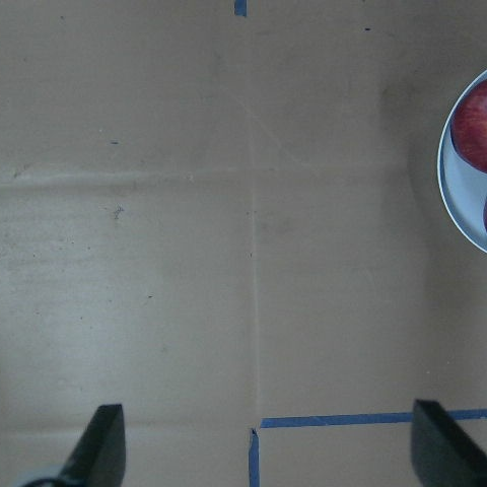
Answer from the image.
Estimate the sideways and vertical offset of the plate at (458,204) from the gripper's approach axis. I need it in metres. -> Right: 0.187 m / up: 0.069 m.
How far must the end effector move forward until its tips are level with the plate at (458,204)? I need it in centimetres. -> 25.9 cm.
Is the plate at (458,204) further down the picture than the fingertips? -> No.
